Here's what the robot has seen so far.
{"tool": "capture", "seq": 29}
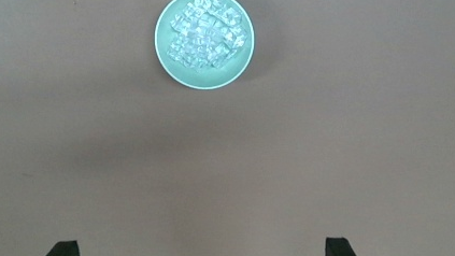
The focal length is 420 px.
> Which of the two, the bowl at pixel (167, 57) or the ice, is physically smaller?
ice
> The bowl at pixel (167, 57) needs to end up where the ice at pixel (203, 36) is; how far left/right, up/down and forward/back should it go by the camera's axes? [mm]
right 51, up 30, forward 0
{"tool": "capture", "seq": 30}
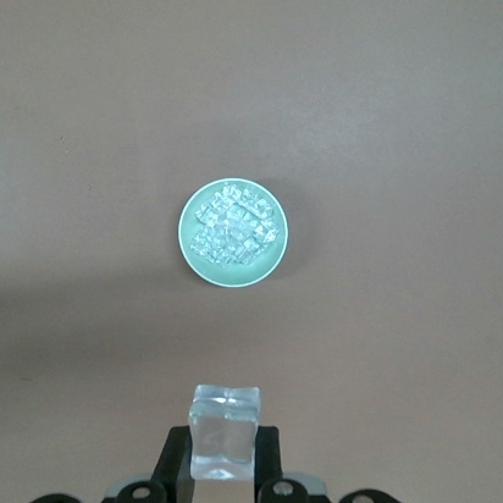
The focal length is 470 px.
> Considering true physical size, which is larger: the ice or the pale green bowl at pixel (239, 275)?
pale green bowl
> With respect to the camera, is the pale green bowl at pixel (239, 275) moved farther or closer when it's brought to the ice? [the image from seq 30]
closer
